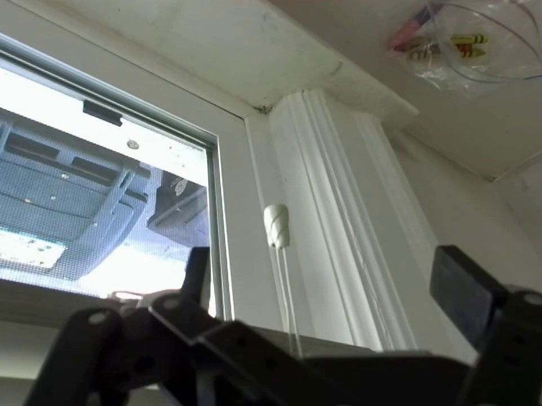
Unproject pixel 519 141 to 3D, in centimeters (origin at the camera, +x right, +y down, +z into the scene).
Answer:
(34.5, -8.6, 59.9)

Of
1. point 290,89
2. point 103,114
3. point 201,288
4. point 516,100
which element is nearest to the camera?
point 201,288

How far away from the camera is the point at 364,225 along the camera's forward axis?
284mm

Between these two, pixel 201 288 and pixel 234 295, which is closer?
pixel 201 288

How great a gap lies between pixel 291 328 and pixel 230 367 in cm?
17.3

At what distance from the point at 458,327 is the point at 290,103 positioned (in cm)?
27.1

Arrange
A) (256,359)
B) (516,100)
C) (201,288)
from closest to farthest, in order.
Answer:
1. (256,359)
2. (201,288)
3. (516,100)

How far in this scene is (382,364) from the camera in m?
0.094

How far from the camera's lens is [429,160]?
1.760 feet

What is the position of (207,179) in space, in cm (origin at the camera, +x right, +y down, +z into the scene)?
(-5.1, -1.9, 32.5)

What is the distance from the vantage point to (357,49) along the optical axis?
440 mm

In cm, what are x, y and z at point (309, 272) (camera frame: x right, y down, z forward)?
(2.5, 4.7, 27.8)

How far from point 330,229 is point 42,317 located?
7.73 inches

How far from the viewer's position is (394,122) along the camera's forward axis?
0.437 meters

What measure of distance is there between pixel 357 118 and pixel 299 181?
0.114 metres

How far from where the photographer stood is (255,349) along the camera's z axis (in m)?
0.089

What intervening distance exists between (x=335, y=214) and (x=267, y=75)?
0.488ft

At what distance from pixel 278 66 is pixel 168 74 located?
0.309 ft

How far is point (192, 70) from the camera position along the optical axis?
1.147 feet

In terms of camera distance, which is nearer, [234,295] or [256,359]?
[256,359]

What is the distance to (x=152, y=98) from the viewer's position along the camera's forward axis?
1.014ft

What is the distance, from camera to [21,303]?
11.8 cm

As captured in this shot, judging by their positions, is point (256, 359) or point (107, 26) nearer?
point (256, 359)
